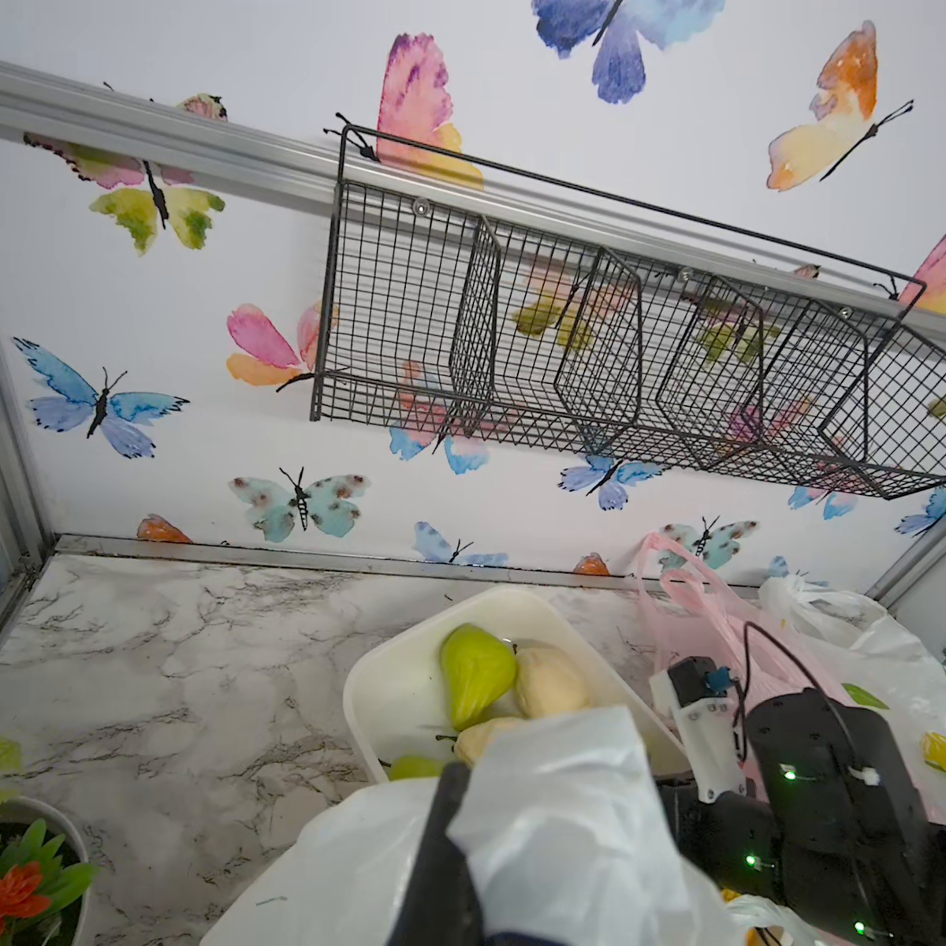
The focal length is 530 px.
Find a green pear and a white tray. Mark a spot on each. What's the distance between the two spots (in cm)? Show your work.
Green pear: pixel (476, 655), depth ≈ 50.4 cm
White tray: pixel (392, 691), depth ≈ 51.8 cm
Difference in the image plane ≈ 9.0 cm
Depth difference = 51.8 - 50.4 = 1.4 cm
Straight-line distance = sqrt(difference in the image plane^2 + depth difference^2) = sqrt(9.0^2 + 1.4^2) = 9.1 cm
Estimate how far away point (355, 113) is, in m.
0.386
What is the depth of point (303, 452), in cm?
56.7
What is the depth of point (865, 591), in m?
0.890
